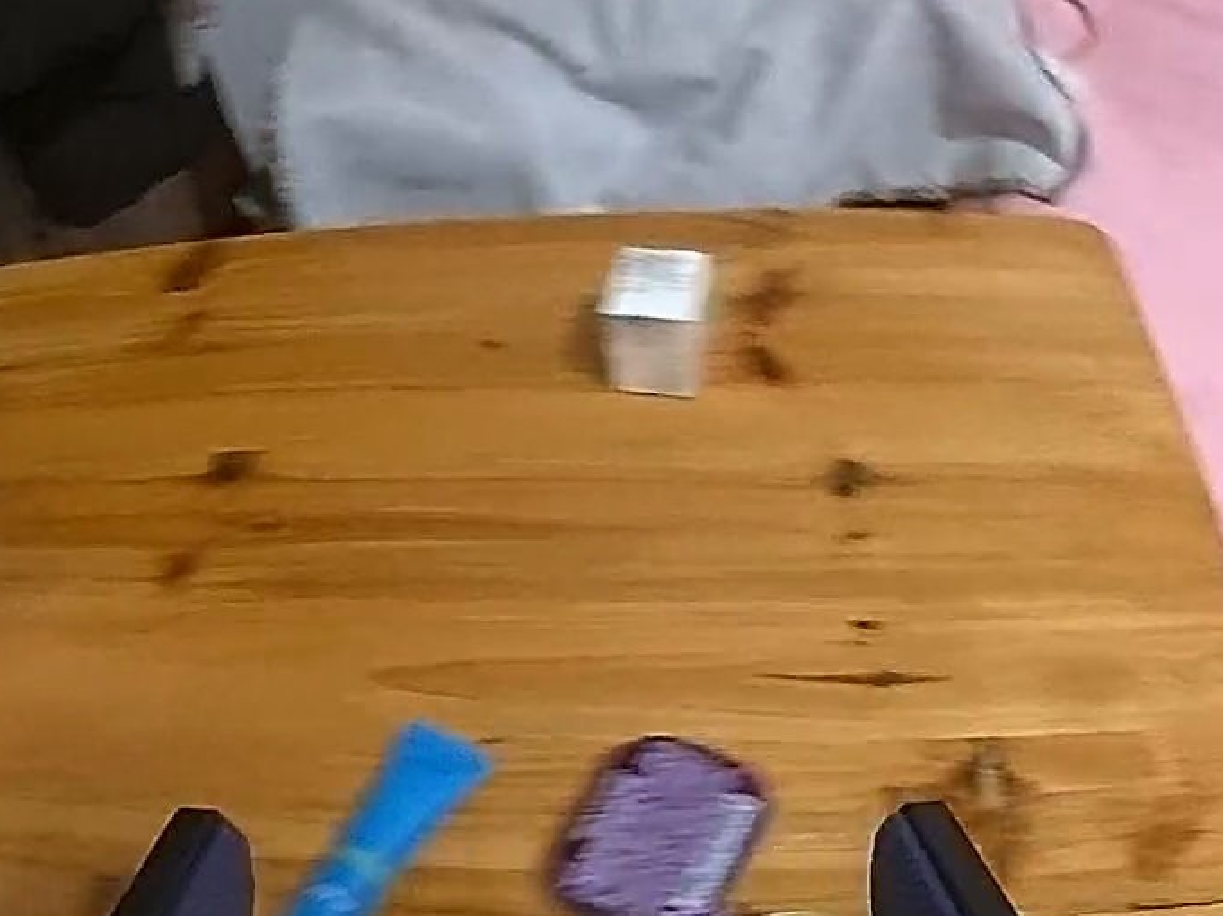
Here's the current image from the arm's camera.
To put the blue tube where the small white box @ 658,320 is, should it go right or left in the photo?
right
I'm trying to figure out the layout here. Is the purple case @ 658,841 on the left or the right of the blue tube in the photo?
right
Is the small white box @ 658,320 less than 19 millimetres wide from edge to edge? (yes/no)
no
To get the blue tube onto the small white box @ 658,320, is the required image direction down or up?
up
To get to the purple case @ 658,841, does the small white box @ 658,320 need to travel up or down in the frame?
down
